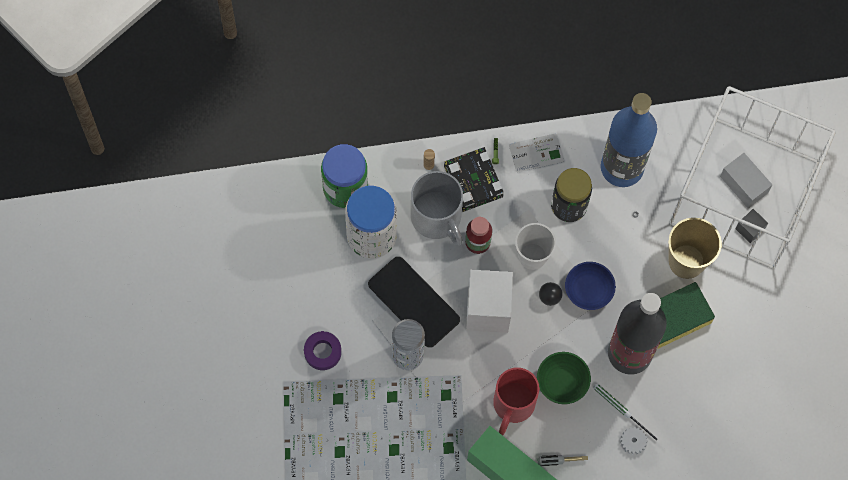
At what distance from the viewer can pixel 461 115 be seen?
444.1 cm

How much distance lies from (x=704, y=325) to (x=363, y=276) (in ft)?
1.905

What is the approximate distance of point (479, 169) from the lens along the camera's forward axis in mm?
3583

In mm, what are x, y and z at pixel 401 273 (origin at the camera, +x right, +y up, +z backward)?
(-38, -57, -3544)

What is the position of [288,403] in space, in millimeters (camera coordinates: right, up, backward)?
(-225, -272, -3480)

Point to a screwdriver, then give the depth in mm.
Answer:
[558,459], 3441 mm

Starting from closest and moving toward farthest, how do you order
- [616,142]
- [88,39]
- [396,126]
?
[616,142] < [88,39] < [396,126]

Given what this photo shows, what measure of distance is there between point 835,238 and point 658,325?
455 millimetres

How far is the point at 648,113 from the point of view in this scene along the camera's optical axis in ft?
11.199

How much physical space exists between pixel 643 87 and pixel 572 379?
114.1cm

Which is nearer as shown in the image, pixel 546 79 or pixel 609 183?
pixel 609 183

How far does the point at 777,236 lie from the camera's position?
3.424m

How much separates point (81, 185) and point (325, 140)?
0.519m

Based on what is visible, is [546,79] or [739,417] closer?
[739,417]

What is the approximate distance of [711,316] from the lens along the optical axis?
3.500 metres

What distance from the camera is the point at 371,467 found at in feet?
11.313

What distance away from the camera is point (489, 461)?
337.9 centimetres

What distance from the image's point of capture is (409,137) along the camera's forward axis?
4424 mm
